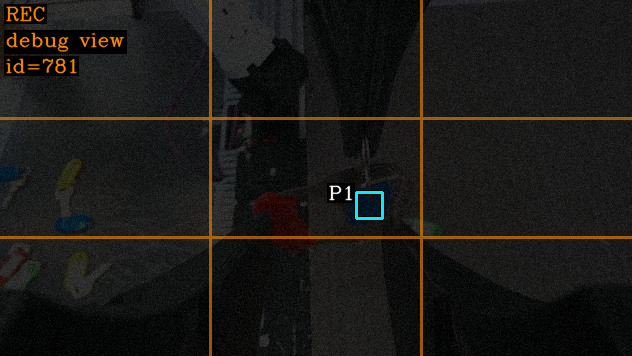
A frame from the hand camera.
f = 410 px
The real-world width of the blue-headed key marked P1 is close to 2.2cm.
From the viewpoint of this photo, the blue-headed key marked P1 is 19.3cm away.
